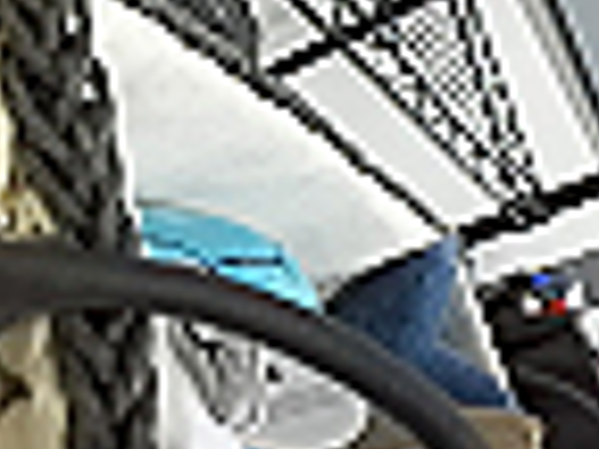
the depth at the spot at pixel 428,170? I need it in metres. No need to be exact. Number only.
Answer:
1.4
Tell me the distance from the viewpoint to the spot at pixel 519,270. I need it in metres. No need to be exact. Number only.
Answer:
1.9
please estimate depth for the spot at pixel 553,54
I need it in metres. No need to be exact. Number only.
Answer:
1.1
is the spot at pixel 411,153 nearer to camera compared to the spot at pixel 578,70
Answer:
no
distance from camera to the spot at pixel 361,95? I need it in metres. No need to be exact. Number only.
Answer:
1.2
Compute the depth of the spot at pixel 569,112 in camera coordinates. I need it in metres. No need to be exact. Number only.
Answer:
1.3
Measure the straight-line distance from the spot at pixel 553,54 to the spot at pixel 519,270. I need it in metres. No need to be exact. Number only.
Answer:
0.9
